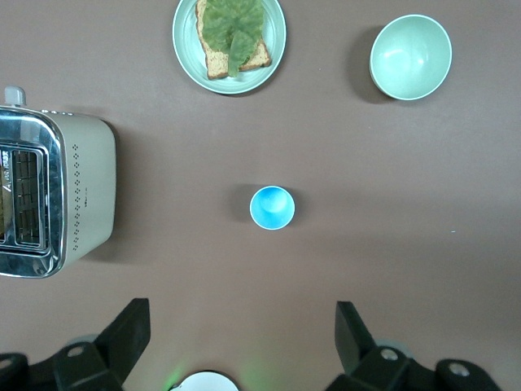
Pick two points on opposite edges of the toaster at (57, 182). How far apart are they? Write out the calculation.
Actual size ≈ 24.3 cm
Endpoints: (57, 112), (57, 271)
Apparent size = 271 - 112 = 159 px
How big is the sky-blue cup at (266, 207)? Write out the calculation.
Actual size ≈ 8.3 cm
Endpoints: (250, 207), (294, 207)
Apparent size = 294 - 250 = 44 px
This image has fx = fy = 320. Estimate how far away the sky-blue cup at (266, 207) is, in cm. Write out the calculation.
Distance from the camera = focal length * actual size / apparent size = 320 * 8.3 / 44 = 60.4 cm
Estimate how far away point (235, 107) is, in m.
0.60
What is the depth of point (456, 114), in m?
0.59
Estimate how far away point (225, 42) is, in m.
0.55
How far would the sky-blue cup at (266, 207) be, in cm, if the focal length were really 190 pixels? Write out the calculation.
Distance from the camera = focal length * actual size / apparent size = 190 * 8.3 / 44 = 35.8 cm
